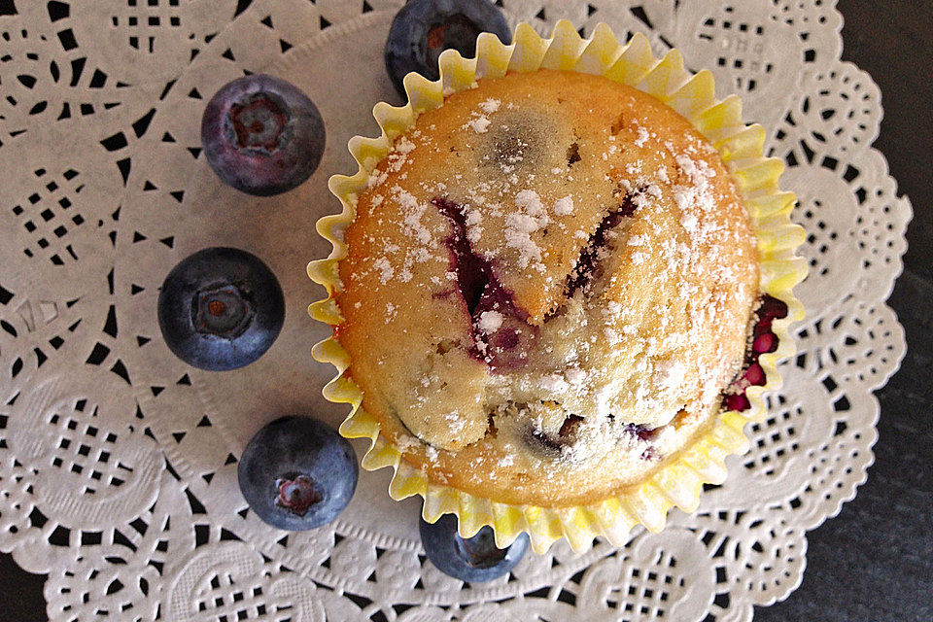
**Question:** Teleop here, how wide is the muffin seen at (549, 293) so I can set the jaws?
Options: 4.5 cm | 6.5 cm | 9.5 cm
**Answer:** 6.5 cm

**Question:** Depth of the muffin seen at (549, 293) from the viewer?
Options: 14.2 cm | 10.1 cm
**Answer:** 10.1 cm

**Question:** How wide is the blueberry seen at (221, 309) from the gripper's point of view?
**Answer:** 1.7 cm

**Question:** Is the yellow paper cupcake liner seen at (763, 219) small enough across to fit a 10 cm opening?
Options: Yes | No
**Answer:** Yes

